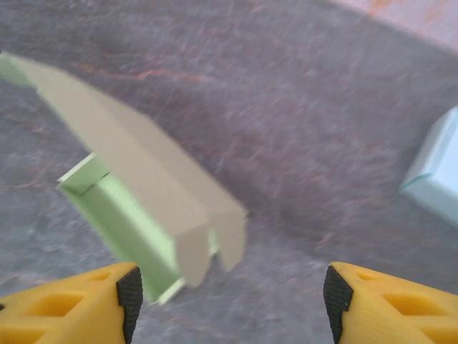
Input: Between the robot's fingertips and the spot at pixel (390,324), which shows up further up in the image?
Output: the robot's fingertips
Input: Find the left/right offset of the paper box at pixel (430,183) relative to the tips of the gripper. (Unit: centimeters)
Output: right: 19.6 centimeters
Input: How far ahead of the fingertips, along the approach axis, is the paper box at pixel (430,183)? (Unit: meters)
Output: 0.172 meters
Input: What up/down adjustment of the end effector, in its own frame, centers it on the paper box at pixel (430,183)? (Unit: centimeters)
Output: down: 5.9 centimeters
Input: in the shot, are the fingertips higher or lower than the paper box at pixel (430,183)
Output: lower
